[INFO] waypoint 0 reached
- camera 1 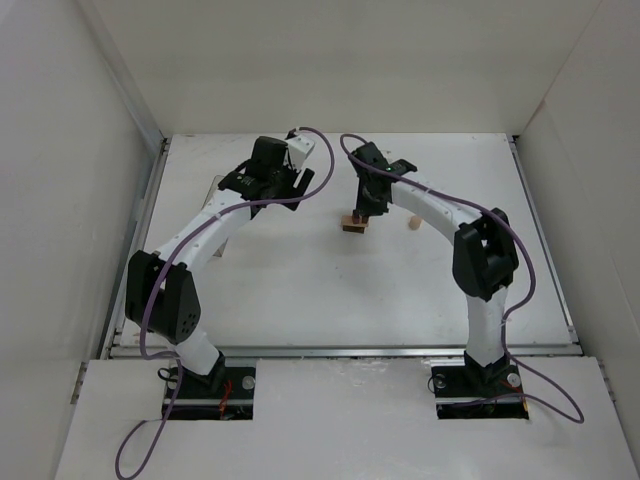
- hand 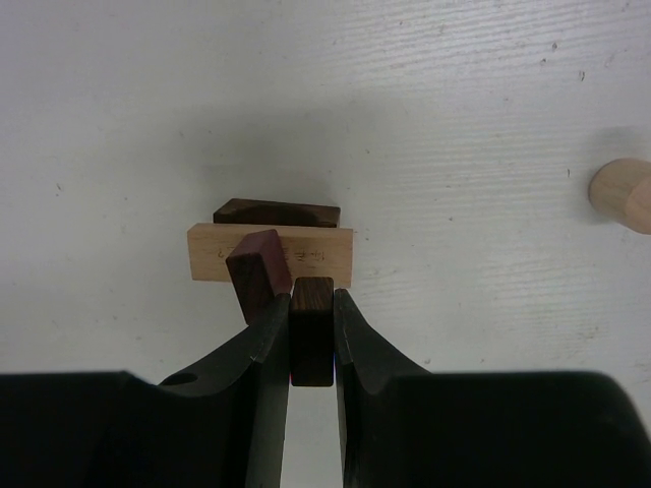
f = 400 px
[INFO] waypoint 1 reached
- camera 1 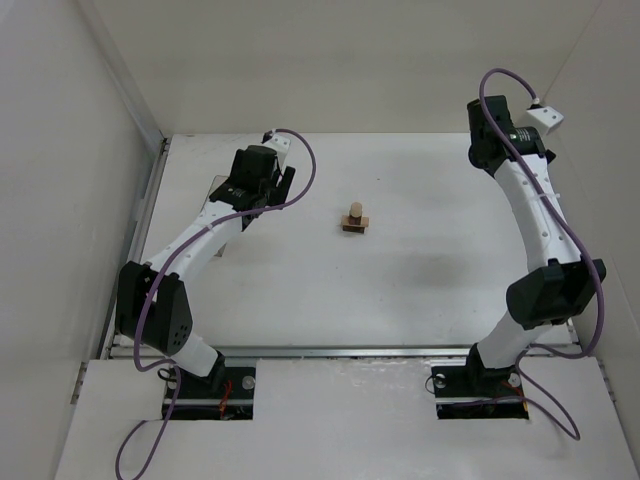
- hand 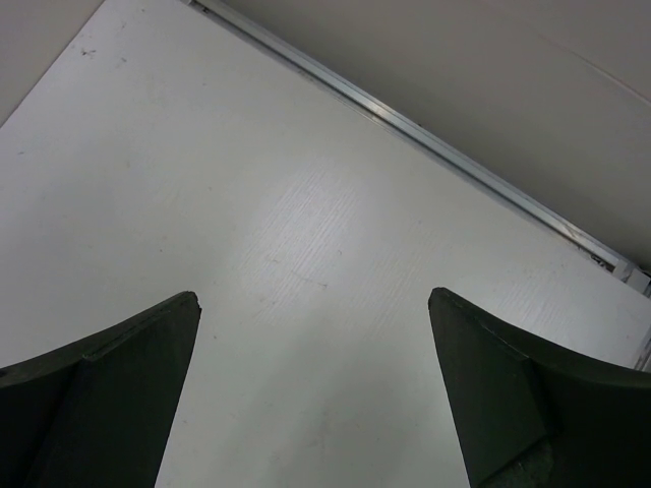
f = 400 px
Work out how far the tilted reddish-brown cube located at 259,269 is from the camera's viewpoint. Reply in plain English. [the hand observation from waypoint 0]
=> The camera is separated from the tilted reddish-brown cube located at 259,269 by 0.151 meters.
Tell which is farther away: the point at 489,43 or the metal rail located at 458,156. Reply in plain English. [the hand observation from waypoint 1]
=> As for the point at 489,43 and the metal rail located at 458,156, the farther away is the metal rail located at 458,156.
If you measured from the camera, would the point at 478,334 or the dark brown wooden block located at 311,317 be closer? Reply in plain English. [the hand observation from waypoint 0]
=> Looking at the point at 478,334 and the dark brown wooden block located at 311,317, the camera sits closer to the dark brown wooden block located at 311,317.
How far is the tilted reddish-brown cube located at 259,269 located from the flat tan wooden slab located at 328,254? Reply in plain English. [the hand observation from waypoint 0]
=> Taking depth into account, the tilted reddish-brown cube located at 259,269 and the flat tan wooden slab located at 328,254 are 0.038 meters apart.
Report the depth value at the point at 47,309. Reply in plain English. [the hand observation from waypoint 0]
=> The distance between the lens and the point at 47,309 is 0.256 meters.
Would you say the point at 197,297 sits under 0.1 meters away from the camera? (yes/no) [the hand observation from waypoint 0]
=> no
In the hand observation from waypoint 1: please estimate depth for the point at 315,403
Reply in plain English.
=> Seen from the camera, the point at 315,403 lies at a depth of 0.401 meters.
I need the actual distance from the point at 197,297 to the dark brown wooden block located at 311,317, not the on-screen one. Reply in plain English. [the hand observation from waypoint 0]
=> The dark brown wooden block located at 311,317 lies at a distance from the point at 197,297 of about 0.133 meters.
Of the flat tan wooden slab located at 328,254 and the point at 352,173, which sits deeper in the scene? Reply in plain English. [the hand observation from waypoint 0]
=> When the flat tan wooden slab located at 328,254 and the point at 352,173 are compared by camera distance, the farther is the point at 352,173.
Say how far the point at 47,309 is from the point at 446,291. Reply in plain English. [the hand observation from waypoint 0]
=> The straight-line distance between the point at 47,309 and the point at 446,291 is 0.249 meters.
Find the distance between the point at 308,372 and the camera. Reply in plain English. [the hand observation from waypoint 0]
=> In camera coordinates, the point at 308,372 has a depth of 0.134 meters.
